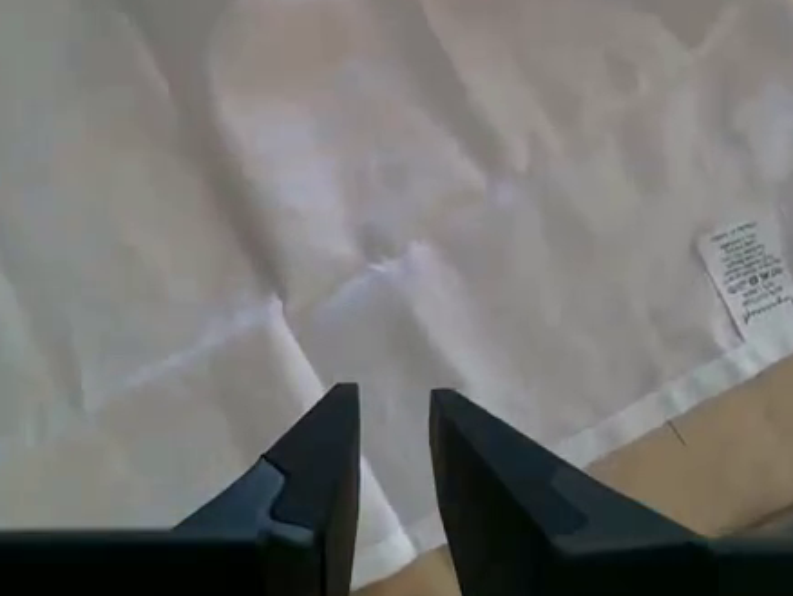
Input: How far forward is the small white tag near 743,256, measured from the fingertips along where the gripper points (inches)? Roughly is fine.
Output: 5
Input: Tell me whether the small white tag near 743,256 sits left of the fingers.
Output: No.
